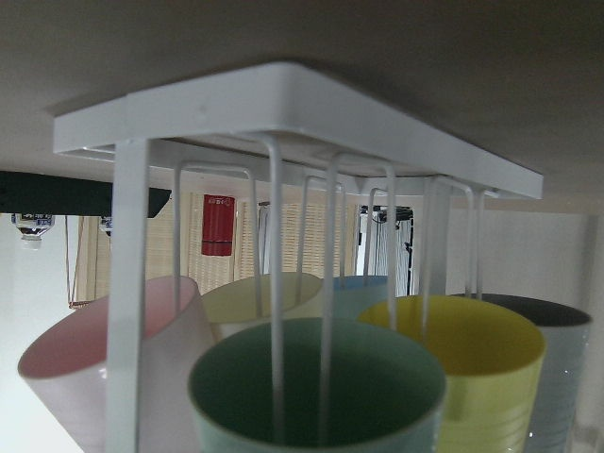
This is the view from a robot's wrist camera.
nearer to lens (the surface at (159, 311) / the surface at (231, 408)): the surface at (231, 408)
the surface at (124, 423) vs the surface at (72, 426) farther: the surface at (72, 426)
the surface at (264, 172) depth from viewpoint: 0.252 m
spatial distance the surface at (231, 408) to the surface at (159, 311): 0.068 m
